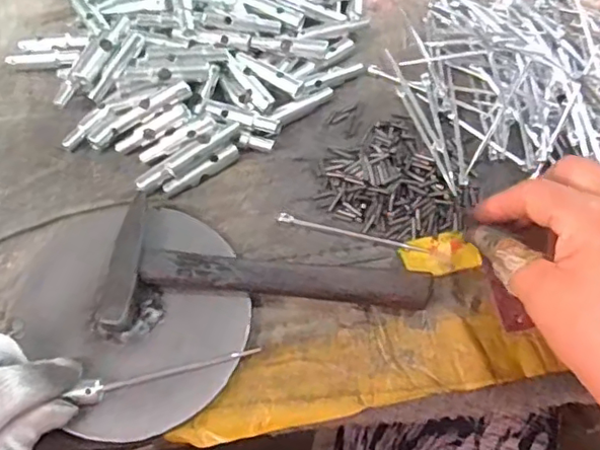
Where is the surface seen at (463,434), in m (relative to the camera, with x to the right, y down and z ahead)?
(0.120, 0.153, 0.428)

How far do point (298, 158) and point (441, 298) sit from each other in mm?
123

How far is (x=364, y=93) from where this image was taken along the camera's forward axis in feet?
1.295

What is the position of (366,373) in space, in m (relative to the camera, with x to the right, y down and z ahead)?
(0.036, 0.080, 0.316)

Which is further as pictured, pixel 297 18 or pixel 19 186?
pixel 297 18

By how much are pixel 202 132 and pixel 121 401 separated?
16.0 centimetres

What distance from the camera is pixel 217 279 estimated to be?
1.029 feet

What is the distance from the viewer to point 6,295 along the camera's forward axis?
12.87 inches

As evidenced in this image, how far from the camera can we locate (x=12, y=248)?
1.107 feet

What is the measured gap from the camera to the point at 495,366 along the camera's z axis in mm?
318

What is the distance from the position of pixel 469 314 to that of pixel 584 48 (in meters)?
0.191

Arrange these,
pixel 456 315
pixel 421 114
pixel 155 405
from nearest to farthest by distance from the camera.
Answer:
1. pixel 155 405
2. pixel 456 315
3. pixel 421 114

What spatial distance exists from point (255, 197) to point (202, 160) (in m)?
0.039

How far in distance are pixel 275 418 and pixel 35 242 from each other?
0.553 ft

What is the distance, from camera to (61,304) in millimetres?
318

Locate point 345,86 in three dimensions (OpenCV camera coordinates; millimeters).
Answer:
(31, -94, 397)

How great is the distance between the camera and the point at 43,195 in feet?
1.153

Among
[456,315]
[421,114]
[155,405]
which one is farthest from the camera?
[421,114]

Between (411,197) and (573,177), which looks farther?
(411,197)

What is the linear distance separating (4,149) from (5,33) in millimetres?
94

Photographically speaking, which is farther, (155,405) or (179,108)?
(179,108)

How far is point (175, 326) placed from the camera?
0.314 m

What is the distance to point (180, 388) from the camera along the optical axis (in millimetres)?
302
